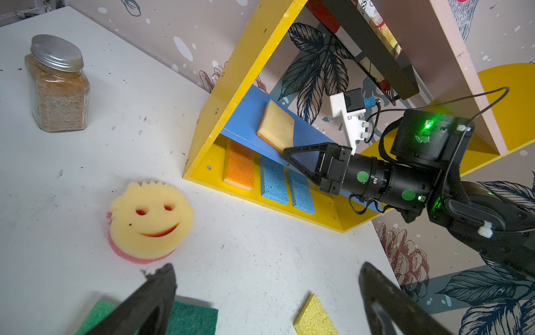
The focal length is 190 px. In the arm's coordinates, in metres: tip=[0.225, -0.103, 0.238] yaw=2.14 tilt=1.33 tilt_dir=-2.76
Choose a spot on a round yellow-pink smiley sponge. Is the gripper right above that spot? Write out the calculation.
Round yellow-pink smiley sponge: at (150, 217)
Spot straight below the gripper: (146, 331)
Gap right in the picture ~ -0.048 m, after correcting for the viewing angle (in raw pixels, the point is right of the landing spot)
Gap up in the picture ~ 0.105 m
Picture right, in the arm's axes = (cos(yaw), sin(yaw)) = (cos(2.14), sin(2.14)) = (-0.539, 0.842)
Picture up, in the arm's axes = (-sin(yaw), cos(yaw)) = (-0.842, -0.539)
Move = gap right * picture right + gap up * picture up = -0.048 * (-0.539, 0.842) + 0.105 * (-0.842, -0.539) = (-0.063, -0.097) m
Goal = tip + move = (0.225, -0.103) + (-0.063, -0.097) = (0.162, -0.200) m
Length of the move = sqrt((-0.063)**2 + (-0.097)**2) = 0.116 m
Lined up (within 0.02 m)? 0.116 >= 0.02, so no
